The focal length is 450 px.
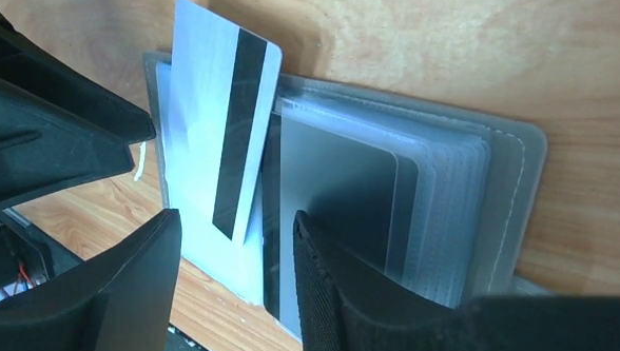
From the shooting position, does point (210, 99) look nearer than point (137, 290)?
No

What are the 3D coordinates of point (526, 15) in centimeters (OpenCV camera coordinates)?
(4.8, -3.6, 10.6)

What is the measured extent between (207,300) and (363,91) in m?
0.16

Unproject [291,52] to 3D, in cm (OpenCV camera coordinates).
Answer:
(-0.6, -4.1, 15.1)

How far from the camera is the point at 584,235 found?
0.377 feet

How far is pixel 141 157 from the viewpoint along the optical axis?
239 mm

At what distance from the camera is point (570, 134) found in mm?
109

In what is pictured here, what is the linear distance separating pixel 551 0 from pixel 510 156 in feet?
0.11

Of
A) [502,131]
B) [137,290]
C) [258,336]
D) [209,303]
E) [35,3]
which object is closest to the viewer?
[137,290]

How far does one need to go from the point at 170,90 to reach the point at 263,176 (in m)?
0.06

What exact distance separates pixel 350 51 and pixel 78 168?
112 millimetres

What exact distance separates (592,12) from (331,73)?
67mm

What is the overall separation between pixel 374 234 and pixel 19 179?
0.14 m

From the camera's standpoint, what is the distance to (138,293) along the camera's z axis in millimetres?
90

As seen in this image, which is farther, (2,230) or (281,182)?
(2,230)

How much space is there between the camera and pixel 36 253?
0.42 meters

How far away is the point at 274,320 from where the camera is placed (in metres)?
0.21

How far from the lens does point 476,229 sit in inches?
4.77

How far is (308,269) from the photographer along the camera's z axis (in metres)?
0.10

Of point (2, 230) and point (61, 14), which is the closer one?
point (61, 14)

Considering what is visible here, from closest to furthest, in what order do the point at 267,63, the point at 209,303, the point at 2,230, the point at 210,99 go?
the point at 267,63
the point at 210,99
the point at 209,303
the point at 2,230

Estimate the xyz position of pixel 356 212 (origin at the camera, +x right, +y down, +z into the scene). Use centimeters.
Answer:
(1.3, 1.0, 13.3)

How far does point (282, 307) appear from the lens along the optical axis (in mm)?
176
